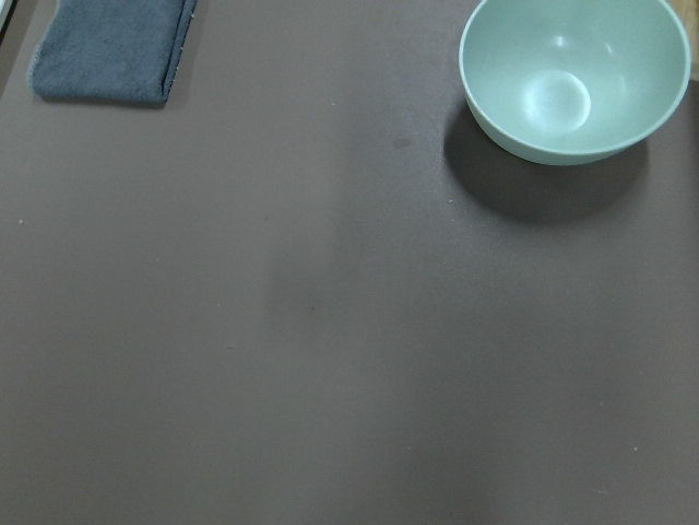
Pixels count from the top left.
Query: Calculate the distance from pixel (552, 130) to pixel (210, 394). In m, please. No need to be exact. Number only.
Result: 0.30
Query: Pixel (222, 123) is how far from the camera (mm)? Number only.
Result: 396
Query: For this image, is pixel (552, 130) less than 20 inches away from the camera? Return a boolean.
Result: true
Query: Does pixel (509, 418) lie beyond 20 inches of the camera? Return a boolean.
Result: false
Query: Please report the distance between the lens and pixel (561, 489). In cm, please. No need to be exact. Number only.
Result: 30
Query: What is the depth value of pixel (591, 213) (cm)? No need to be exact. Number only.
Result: 34
